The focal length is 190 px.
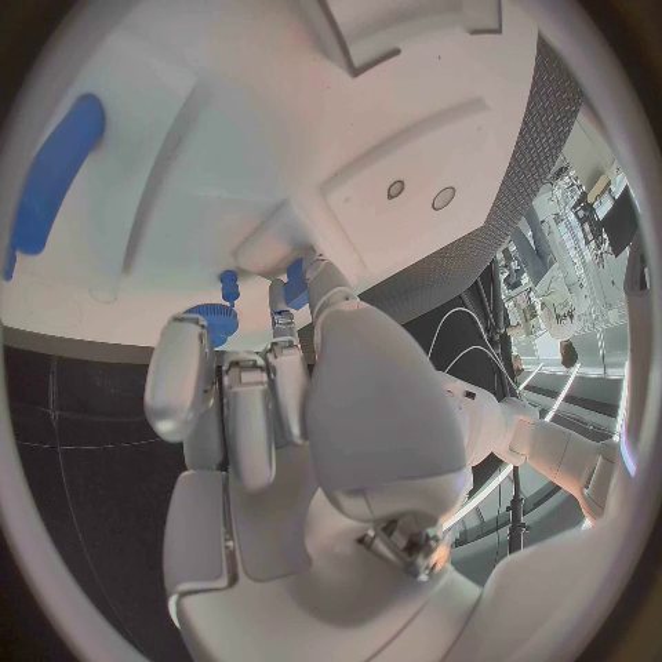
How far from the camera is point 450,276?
12.58 inches

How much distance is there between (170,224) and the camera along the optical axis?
0.075 meters

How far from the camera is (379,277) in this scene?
23.1cm

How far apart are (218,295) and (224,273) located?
1.17 inches

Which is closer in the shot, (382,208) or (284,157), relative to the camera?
(284,157)

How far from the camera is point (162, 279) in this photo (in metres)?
0.103

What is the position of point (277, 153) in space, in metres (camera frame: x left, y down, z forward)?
(0.023, -0.068, 0.073)

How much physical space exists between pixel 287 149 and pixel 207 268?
0.289 ft

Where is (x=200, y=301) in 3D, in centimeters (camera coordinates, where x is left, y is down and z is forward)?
(11.3, -2.1, 14.5)

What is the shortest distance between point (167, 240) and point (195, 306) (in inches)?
2.98

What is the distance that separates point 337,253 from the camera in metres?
0.154

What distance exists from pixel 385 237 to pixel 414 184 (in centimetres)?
4.9

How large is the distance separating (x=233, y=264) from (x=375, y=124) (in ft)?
0.387

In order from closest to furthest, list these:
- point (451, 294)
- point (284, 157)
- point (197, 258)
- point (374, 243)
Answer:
point (284, 157) < point (197, 258) < point (374, 243) < point (451, 294)

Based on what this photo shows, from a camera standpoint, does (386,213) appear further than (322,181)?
Yes

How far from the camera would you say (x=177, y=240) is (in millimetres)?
86

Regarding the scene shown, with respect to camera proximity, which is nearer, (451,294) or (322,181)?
(322,181)

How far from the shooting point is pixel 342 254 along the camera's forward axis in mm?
158

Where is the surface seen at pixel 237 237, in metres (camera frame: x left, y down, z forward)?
(0.057, -0.048, 0.108)

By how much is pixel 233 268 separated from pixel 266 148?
8.1 centimetres

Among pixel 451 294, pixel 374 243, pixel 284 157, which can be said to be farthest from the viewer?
pixel 451 294

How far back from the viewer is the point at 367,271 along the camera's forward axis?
202 millimetres

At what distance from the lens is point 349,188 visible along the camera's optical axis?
0.096m
